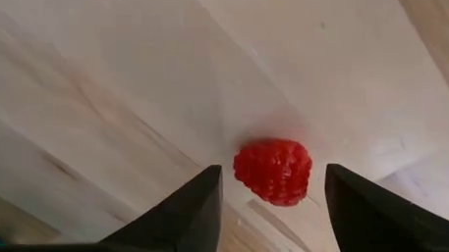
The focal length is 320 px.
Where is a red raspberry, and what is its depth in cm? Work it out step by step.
Pixel: (273, 161)
Endpoints: (234, 163), (308, 177)
Size in the image = √((308 − 234)² + (177 − 163)²) = 75 px
True size ≈ 2.7 cm
Depth = focal length × true size / size in the image = 320 × 2.7 / 75 = 11.5 cm
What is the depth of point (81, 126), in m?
0.119
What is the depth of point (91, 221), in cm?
15.1
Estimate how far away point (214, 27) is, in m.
0.096
